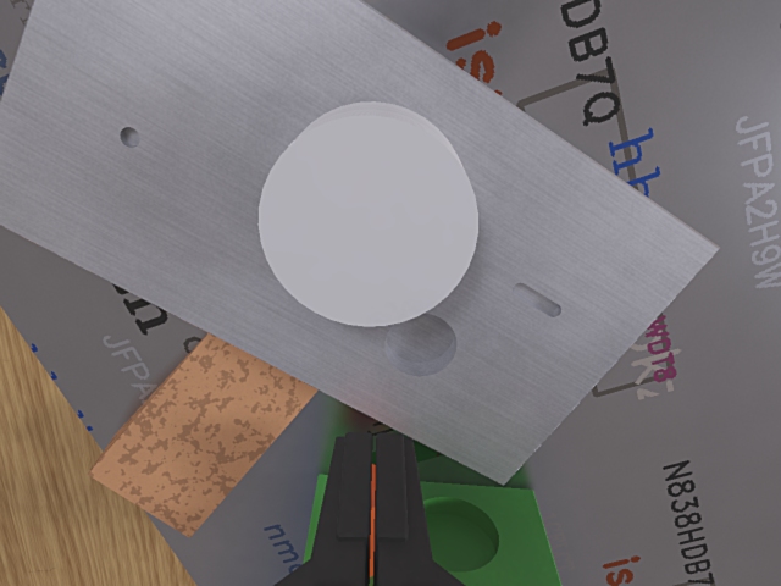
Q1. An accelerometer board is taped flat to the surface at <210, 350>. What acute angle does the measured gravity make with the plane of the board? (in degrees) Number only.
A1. 72

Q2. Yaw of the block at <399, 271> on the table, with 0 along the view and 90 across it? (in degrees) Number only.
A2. 59

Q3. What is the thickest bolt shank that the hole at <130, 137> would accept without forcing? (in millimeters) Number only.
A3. 5

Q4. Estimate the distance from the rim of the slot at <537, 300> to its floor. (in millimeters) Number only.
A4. 4

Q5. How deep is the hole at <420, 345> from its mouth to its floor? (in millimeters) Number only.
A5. 8

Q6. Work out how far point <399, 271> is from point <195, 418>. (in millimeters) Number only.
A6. 102

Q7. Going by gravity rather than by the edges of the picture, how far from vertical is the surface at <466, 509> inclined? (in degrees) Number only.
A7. 64

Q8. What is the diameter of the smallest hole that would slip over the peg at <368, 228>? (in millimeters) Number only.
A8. 49

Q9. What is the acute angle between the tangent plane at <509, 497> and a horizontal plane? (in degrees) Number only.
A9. 90

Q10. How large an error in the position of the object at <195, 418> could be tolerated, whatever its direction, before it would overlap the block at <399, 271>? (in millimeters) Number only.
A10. 4

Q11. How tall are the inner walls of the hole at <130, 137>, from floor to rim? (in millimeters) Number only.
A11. 3

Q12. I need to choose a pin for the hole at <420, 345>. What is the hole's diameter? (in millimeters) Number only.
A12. 21

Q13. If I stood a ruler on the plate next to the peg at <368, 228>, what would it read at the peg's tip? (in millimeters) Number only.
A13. 25

